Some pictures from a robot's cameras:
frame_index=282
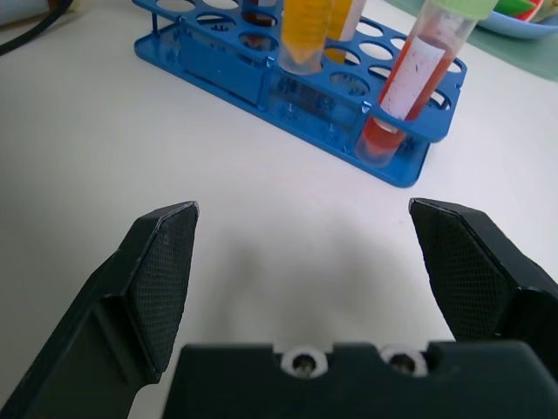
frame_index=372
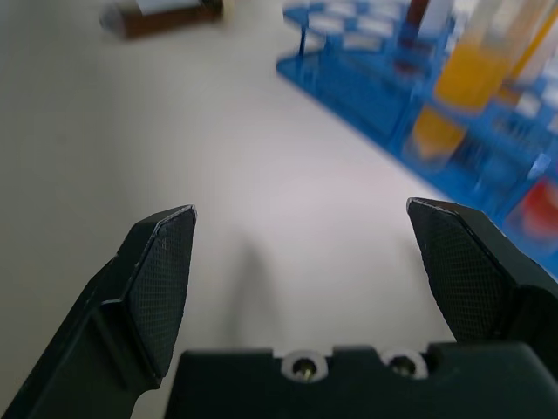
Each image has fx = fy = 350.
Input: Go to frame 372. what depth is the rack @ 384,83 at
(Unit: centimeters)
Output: roughly 20.3 centimetres
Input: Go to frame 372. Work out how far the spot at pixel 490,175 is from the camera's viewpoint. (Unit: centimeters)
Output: roughly 18.7 centimetres
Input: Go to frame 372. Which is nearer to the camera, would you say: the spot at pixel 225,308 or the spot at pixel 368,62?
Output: the spot at pixel 225,308
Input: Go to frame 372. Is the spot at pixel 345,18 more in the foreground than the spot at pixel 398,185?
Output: nope
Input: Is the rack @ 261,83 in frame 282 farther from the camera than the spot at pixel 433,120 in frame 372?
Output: yep
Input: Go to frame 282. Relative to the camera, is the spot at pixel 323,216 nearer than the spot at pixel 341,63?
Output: yep
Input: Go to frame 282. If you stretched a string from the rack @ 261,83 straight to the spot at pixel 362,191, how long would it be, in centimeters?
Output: roughly 10.0 centimetres
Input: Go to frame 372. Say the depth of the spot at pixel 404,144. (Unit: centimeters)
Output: roughly 21.5 centimetres
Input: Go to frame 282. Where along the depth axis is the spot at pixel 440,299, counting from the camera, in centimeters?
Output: roughly 8.7 centimetres
